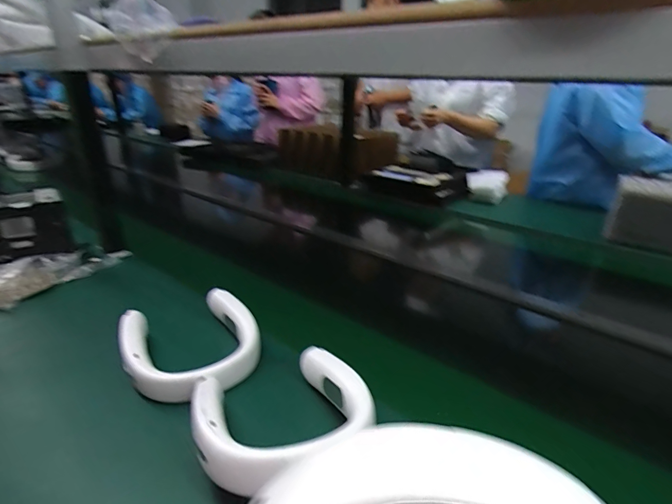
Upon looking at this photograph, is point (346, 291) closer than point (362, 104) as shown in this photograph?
Yes

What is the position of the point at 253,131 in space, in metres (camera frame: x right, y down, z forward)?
(-0.541, -0.795, 2.592)

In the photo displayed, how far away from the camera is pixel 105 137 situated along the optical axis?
2.48m

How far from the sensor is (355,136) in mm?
1555

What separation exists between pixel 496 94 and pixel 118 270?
1.55 m

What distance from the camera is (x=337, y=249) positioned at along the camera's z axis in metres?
1.81

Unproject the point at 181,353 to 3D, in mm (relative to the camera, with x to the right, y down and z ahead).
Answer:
(-258, 169, 657)

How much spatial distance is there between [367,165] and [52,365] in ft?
4.29

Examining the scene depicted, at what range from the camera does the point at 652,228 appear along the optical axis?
3.462 ft

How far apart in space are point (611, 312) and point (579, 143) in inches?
22.87

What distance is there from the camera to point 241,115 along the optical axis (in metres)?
2.48

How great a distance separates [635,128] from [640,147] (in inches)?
2.35

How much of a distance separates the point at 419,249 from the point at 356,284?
0.34 metres

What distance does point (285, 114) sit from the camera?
236.1 cm

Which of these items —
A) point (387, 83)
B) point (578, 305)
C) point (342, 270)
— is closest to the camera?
point (578, 305)

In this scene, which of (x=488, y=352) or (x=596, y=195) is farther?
(x=488, y=352)

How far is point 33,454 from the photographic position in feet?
1.80

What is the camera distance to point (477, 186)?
1.41 meters

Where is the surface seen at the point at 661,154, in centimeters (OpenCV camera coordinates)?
(101.3, -30.3, 122.3)

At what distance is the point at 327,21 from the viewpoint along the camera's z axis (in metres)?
0.45

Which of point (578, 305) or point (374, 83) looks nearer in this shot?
point (578, 305)

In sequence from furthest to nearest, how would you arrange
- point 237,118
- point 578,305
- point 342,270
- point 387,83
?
point 237,118 → point 387,83 → point 342,270 → point 578,305

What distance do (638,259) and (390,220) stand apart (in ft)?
2.92
